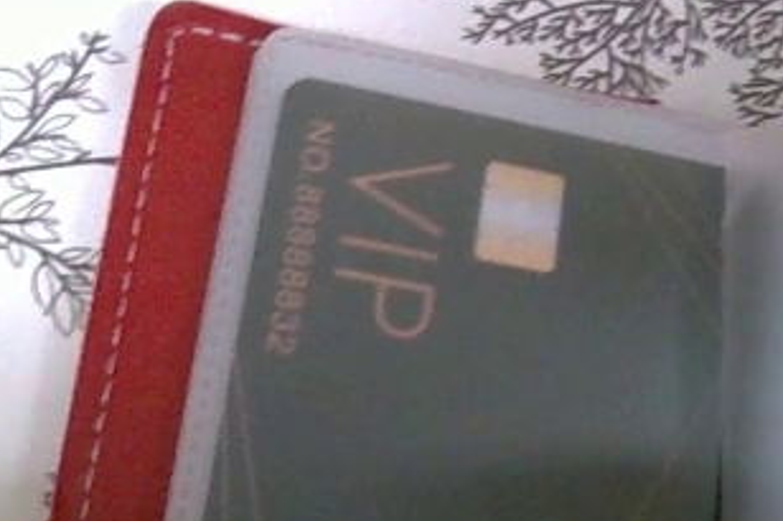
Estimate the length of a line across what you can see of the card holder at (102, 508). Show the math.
Physical span ≈ 1.2 cm
Opposite edges: (55, 499), (162, 520)
Span in pixels = sqrt((162 - 55)^2 + (520 - 499)^2) = 109 px
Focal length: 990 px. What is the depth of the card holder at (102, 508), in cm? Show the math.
Distance = focal length * physical span / span in pixels = 990 * 1.2 / 109 = 10.9 cm
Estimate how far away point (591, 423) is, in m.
0.10
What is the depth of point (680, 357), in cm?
10.2
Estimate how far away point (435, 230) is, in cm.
10.2
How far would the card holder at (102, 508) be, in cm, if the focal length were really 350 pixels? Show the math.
Distance = focal length * physical span / span in pixels = 350 * 1.2 / 109 = 3.9 cm
